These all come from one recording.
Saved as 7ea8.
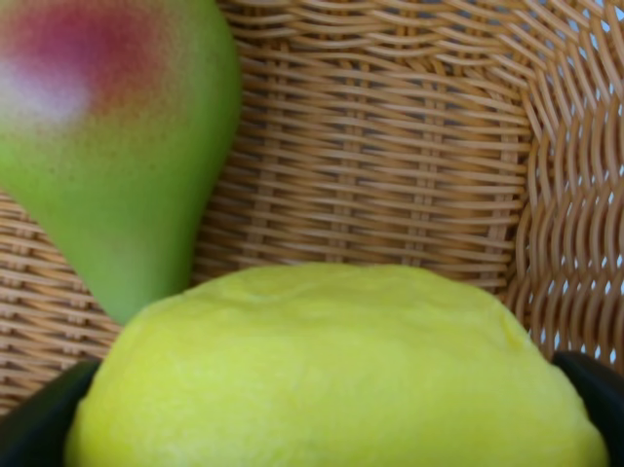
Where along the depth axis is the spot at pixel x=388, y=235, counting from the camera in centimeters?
Close to 19.6 centimetres.
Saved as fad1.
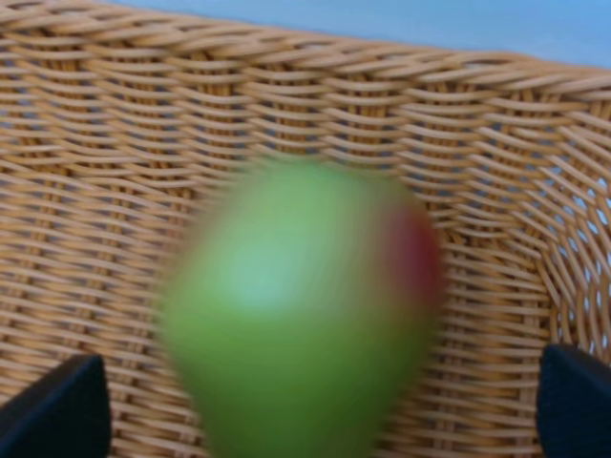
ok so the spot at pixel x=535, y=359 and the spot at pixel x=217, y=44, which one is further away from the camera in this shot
the spot at pixel x=535, y=359
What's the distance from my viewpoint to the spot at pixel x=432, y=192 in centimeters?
It's 20.7 centimetres away.
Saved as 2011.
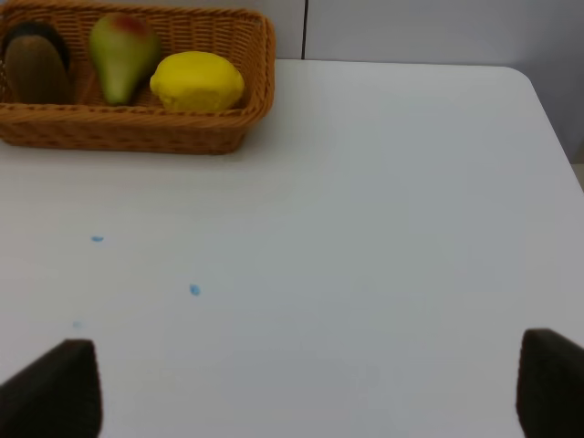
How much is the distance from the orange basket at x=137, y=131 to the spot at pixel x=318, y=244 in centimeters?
It's about 19.5 centimetres.
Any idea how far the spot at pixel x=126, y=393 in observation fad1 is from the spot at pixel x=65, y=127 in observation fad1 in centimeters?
roughly 9.6 centimetres
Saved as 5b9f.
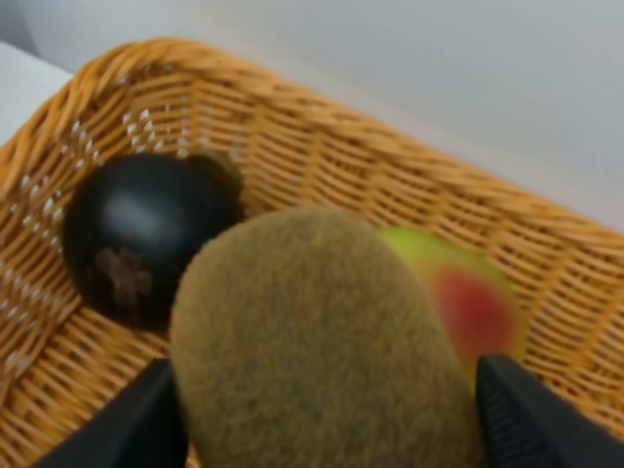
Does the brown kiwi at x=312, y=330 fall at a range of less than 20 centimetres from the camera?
Yes
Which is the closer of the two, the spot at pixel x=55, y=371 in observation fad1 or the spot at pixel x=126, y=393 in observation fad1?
The spot at pixel x=55, y=371 in observation fad1 is closer.
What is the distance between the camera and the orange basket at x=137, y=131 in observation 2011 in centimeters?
That's 51.0 centimetres.
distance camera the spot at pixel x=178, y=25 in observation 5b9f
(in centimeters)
Its depth is about 26.2 centimetres.
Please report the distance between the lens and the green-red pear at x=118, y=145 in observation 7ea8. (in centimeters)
The depth is 13.6 centimetres.
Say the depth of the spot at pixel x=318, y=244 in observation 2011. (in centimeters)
Somewhere near 48.4 centimetres.
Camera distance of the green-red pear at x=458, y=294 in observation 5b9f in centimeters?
Around 18.3 centimetres.
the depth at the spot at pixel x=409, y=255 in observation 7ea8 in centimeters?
It's roughly 19.6 centimetres from the lens.
